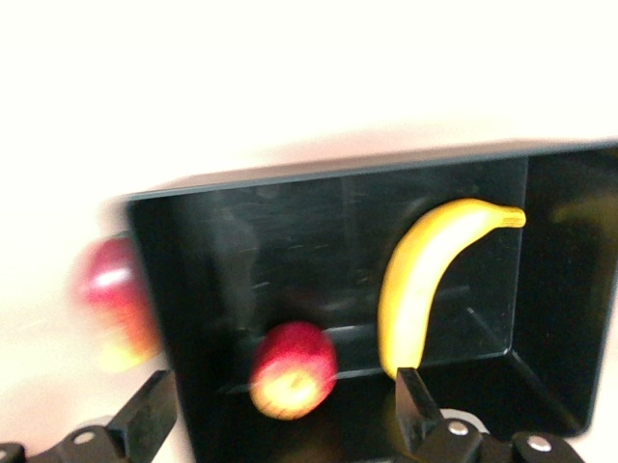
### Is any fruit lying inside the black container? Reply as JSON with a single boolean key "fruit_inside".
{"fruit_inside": true}

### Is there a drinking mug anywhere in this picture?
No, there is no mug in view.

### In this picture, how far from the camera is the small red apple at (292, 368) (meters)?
0.309

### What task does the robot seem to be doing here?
It seems to be moving fruit into or out of a black bin.

